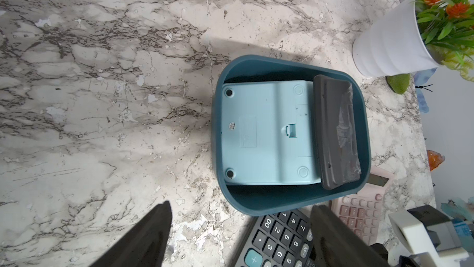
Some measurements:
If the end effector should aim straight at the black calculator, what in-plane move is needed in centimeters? Shift 5.0 cm to the right and 16.7 cm down.
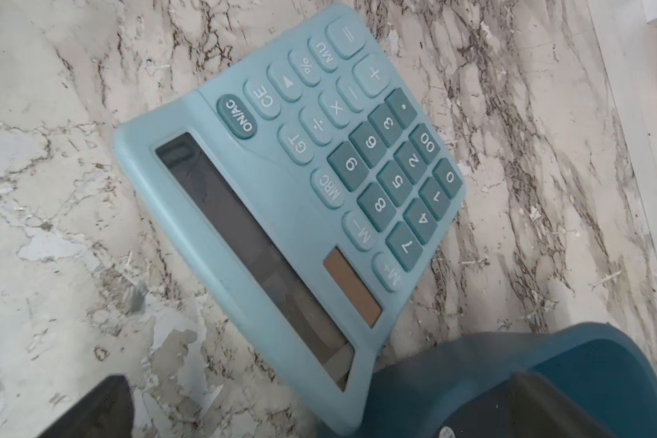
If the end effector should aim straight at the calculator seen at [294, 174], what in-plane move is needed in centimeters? Shift 0.8 cm to the left and 1.8 cm up.
